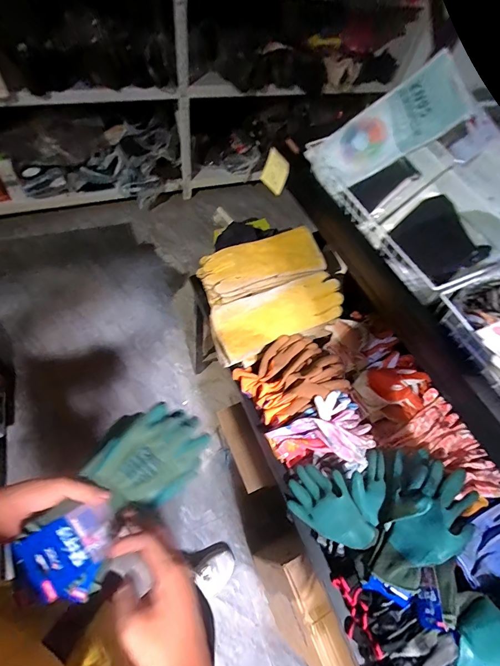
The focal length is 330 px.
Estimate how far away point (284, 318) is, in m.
0.83
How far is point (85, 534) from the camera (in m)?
0.40
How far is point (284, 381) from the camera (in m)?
0.76
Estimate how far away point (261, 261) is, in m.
0.86
